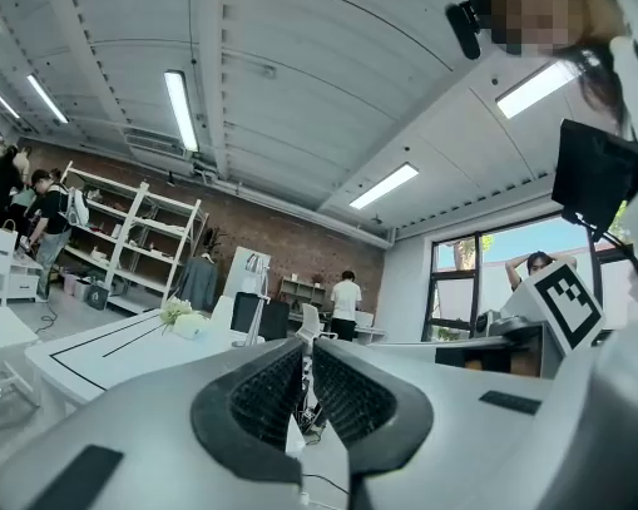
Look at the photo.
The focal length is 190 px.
How far does point (240, 82) lie from the point of view of this shot? Don't use digits.
Answer:
five feet
Tell me if point (298, 212) is nearer to the camera than 6.1 feet.
Answer:
no
What's the depth to point (232, 85)? Don't use digits.
Answer:
five feet
Which is closest to the camera between point (141, 204) and point (198, 353)?
Answer:
point (198, 353)
What depth would a depth sensor at the camera report for point (326, 154)? Don't use digits.
Answer:
eight feet
What is the distance between point (141, 204) and point (250, 193), measured point to point? Don't use digits.
Answer:
seven feet
